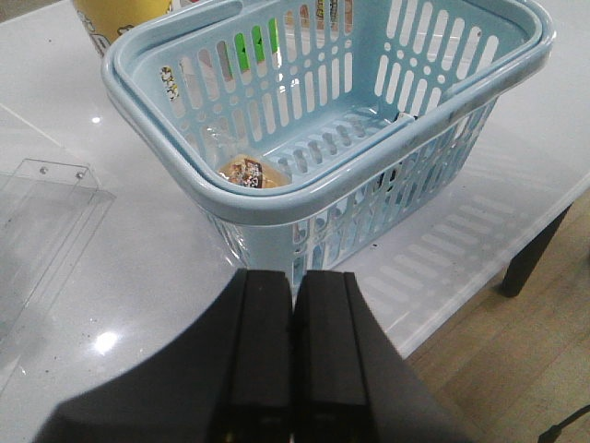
Find the distance between the surface at (454, 87) and the camera. (in millimetres)
=> 309 mm
Determine whether the surface at (225, 57) is located at a distance greater than 200 mm from the camera. Yes or no?
=> yes
I want the depth gap: how far behind the surface at (310, 292) is the surface at (519, 225) (millimetres)?
=> 354 mm
does the surface at (296, 150) sit further than 200 mm away from the lens
Yes or no?
=> yes
If I'm looking through this camera, how far away is the surface at (509, 309) (millimetres)?
=> 1219 mm
Not the pixel distance, the real one: how far is the surface at (454, 395) from the surface at (225, 57) (millimetres)?
=> 999 mm
The surface at (454, 395) is how far from the camera (millimetres)?
=> 1088 mm
